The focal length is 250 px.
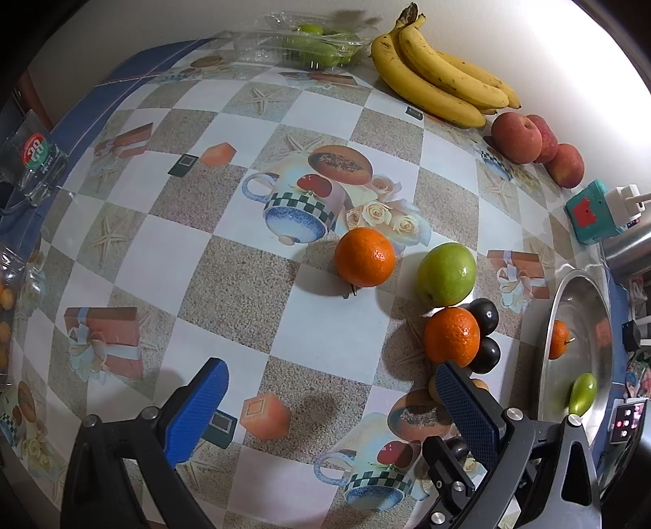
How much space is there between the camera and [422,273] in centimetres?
15.2

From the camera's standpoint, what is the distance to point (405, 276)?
0.562ft

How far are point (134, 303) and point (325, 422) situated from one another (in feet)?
0.51

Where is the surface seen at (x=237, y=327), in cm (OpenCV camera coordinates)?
(-5.7, 2.5, 14.6)

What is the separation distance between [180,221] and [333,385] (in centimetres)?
15.8

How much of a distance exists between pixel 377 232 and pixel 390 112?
0.561 ft

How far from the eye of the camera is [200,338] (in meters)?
0.14

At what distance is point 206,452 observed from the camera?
4.75 inches

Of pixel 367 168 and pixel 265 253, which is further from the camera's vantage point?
pixel 367 168

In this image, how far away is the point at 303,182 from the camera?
17.9 centimetres

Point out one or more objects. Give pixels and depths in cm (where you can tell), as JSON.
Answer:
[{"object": "large orange", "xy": [452, 335], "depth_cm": 13.2}, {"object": "steel container", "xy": [631, 252]}, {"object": "teal toy box", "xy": [594, 214]}]

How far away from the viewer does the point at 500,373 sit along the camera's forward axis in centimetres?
16.4

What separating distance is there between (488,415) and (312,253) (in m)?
0.14

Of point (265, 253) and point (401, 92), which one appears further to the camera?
point (401, 92)

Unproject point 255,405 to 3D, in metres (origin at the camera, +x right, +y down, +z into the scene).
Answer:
(-0.045, 0.072, 0.135)

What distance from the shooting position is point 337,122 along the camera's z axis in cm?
19.9

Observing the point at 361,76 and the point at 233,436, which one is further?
the point at 361,76

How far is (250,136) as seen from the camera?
18.4cm
